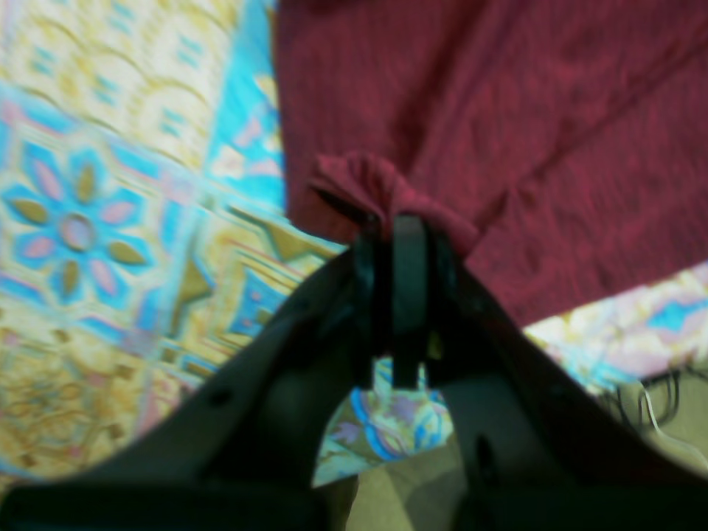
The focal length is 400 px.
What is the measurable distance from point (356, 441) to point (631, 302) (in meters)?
0.139

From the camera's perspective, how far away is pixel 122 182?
0.188 metres

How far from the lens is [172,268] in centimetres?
19.1

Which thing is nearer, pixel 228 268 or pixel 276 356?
pixel 276 356

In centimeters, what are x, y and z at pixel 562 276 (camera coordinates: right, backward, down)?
(8.8, -15.9, 0.5)

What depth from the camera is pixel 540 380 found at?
63mm

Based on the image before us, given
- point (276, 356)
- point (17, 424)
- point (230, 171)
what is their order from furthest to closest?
point (17, 424) > point (230, 171) > point (276, 356)

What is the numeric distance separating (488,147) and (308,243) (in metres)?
0.085

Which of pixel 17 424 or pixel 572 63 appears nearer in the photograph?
pixel 572 63

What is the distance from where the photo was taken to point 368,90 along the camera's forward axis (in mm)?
162

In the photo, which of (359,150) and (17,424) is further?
(17,424)

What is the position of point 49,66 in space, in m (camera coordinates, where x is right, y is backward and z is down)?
(-0.126, -0.183, -0.083)

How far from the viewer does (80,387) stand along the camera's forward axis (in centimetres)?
21.3

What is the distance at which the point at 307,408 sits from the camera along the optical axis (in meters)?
0.079

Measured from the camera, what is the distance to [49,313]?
208mm

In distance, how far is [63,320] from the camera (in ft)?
0.680

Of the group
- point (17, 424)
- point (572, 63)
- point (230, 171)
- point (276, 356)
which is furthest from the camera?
point (17, 424)

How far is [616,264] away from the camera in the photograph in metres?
0.155

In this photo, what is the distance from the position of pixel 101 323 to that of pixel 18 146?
8.5 centimetres

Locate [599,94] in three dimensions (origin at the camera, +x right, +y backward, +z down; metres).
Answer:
(0.095, -0.145, -0.066)

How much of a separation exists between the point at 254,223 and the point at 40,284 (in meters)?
0.110

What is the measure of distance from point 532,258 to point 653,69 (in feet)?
0.275

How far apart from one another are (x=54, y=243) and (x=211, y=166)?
8.5 cm
